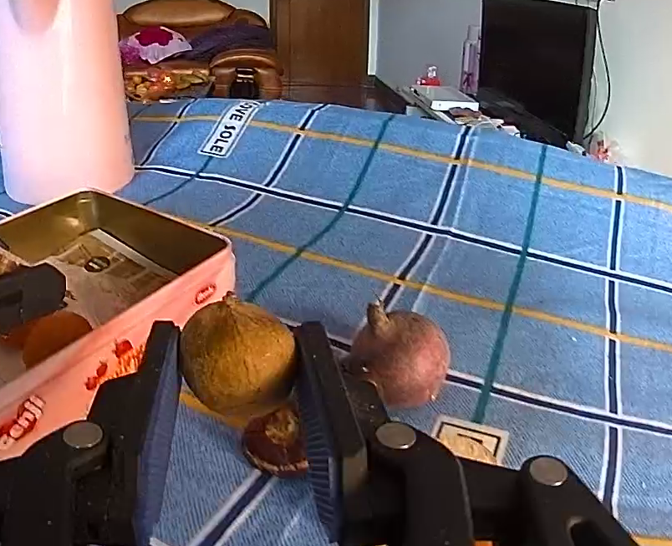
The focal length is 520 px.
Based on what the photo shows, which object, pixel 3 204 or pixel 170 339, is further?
pixel 3 204

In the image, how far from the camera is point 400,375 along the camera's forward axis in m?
0.236

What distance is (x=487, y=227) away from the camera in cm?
41.2

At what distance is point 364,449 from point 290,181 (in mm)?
406

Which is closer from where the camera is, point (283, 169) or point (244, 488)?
point (244, 488)

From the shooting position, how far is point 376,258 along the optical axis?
1.262 ft

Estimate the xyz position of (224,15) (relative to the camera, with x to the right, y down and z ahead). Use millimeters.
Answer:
(-809, -1976, 3529)

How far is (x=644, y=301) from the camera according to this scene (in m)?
0.346

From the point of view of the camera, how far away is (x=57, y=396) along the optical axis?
0.201 m

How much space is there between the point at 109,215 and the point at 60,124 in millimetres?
123

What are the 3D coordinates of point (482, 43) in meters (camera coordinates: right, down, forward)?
(0.687, -0.974, 2.046)

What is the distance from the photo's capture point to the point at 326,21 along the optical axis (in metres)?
4.138

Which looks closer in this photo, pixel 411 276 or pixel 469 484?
pixel 469 484

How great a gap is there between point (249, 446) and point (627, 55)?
68.31 inches

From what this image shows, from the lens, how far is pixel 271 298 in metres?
0.330

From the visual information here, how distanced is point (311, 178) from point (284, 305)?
178 millimetres

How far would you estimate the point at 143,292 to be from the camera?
32.0 centimetres

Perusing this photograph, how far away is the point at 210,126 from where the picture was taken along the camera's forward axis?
523 millimetres

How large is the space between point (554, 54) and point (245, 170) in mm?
1505

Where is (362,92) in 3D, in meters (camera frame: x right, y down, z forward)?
(0.263, -1.548, 4.278)

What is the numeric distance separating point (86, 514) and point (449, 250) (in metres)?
0.362

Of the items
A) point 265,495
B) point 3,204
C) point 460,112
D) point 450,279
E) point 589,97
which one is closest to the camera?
point 265,495

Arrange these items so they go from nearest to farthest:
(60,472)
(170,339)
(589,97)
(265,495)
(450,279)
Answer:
(60,472) → (170,339) → (265,495) → (450,279) → (589,97)
